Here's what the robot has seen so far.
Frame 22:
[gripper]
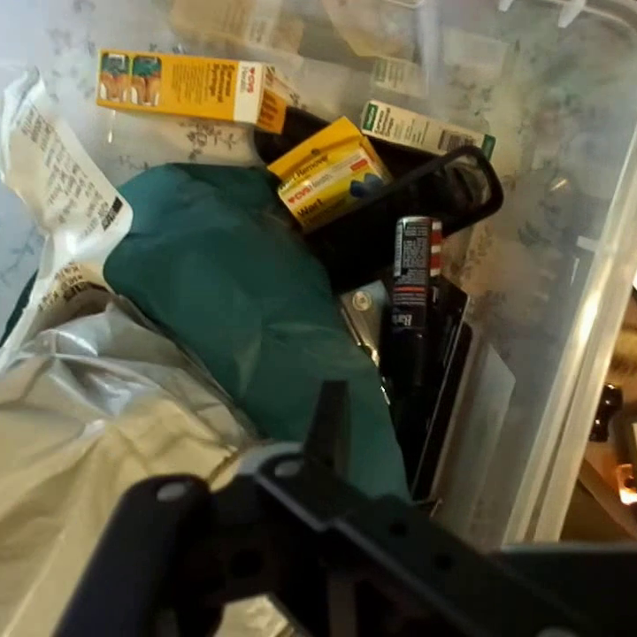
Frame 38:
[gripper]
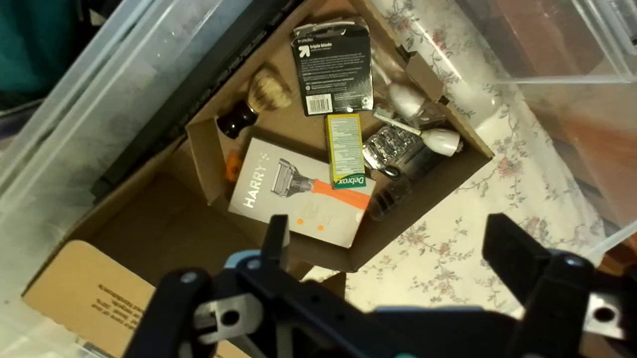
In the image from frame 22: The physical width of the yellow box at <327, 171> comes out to 60 mm.
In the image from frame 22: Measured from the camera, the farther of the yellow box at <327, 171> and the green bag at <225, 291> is the yellow box.
